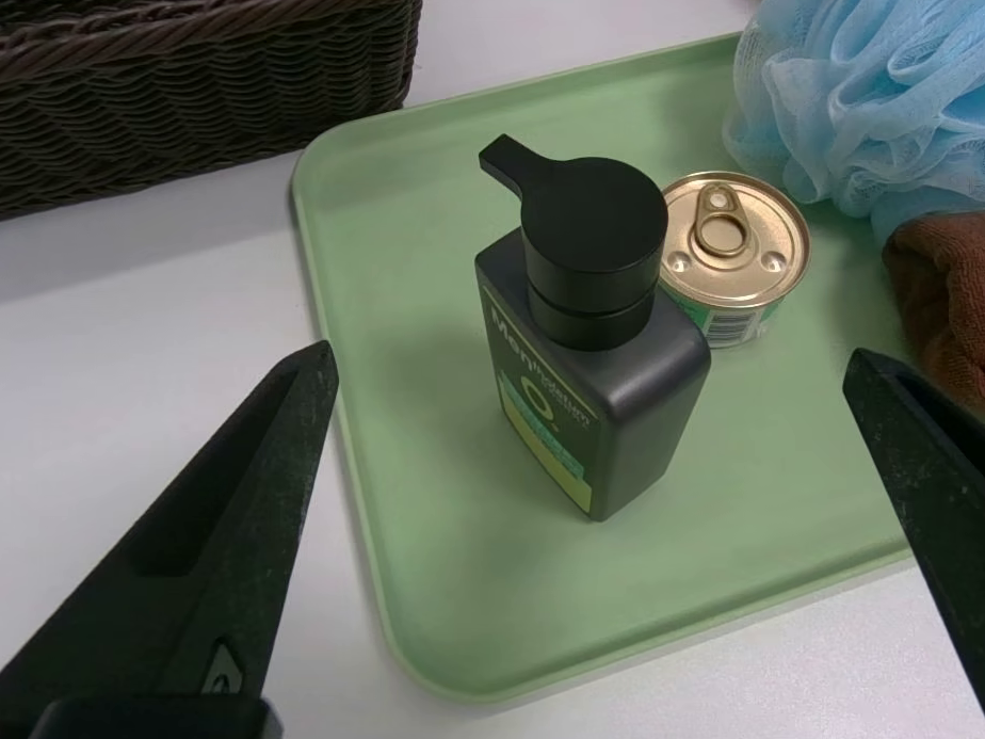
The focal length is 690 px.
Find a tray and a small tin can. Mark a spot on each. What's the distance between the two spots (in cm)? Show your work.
Tray: pixel (527, 592), depth ~ 24.4 cm
Small tin can: pixel (736, 248), depth ~ 26.9 cm
Difference across the image ~ 15.1 cm
Depth difference = 26.9 - 24.4 = 2.5 cm
Distance = sqrt(difference across the image**2 + depth difference**2) = sqrt(15.1**2 + 2.5**2) = 15.3 cm
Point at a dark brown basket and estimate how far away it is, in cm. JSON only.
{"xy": [44, 101], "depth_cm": 25.8}
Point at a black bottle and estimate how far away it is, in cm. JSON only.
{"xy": [598, 347], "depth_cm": 16.9}
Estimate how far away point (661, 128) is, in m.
0.345
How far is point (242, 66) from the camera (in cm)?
27.2
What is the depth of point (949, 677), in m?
0.232
